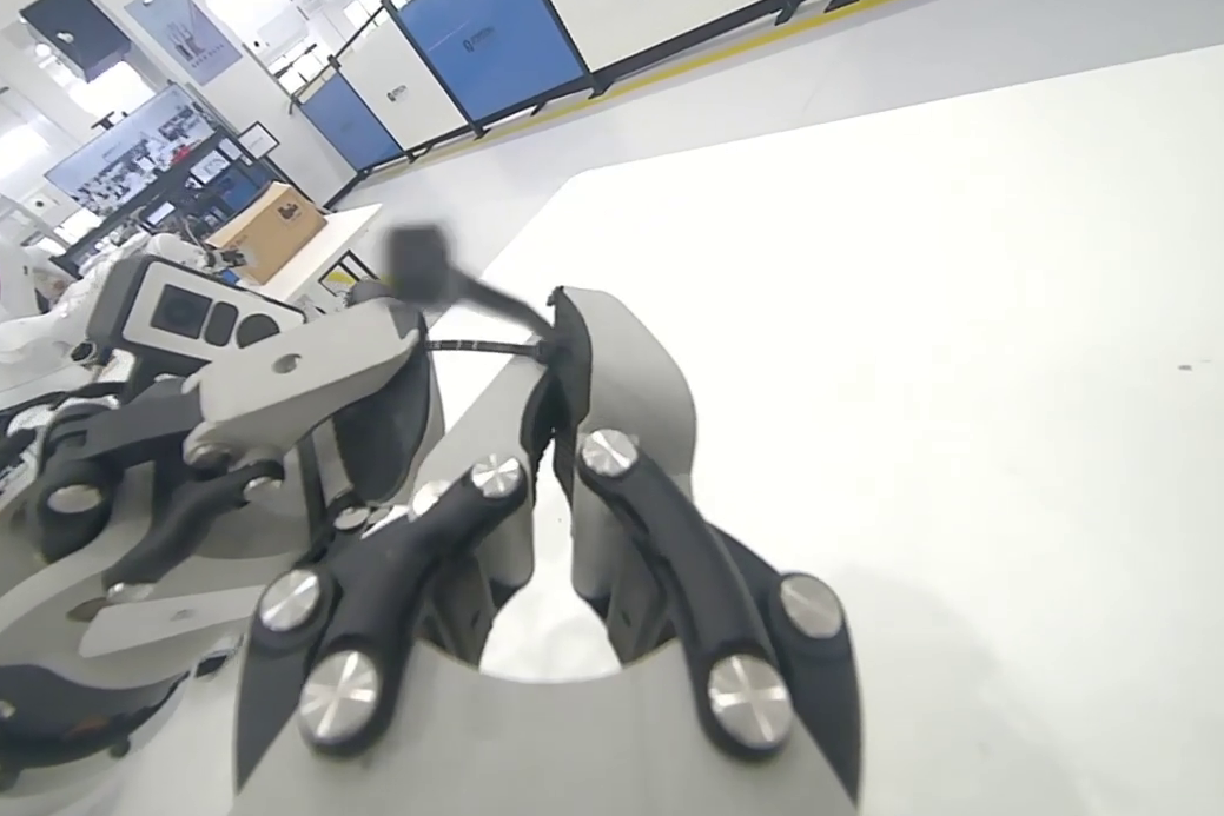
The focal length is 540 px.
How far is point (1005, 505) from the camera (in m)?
0.20
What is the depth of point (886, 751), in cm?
17.3
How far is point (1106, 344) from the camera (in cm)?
22.1
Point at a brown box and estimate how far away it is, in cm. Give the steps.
Location: (285, 219)
Opposite edges: (248, 209), (293, 255)
Apparent span = sqrt((293 - 248)**2 + (255 - 209)**2) = 64 px
Physical span ~ 17.7 cm
Depth = focal length * physical span / apparent span = 540 * 17.7 / 64 = 149.3 cm
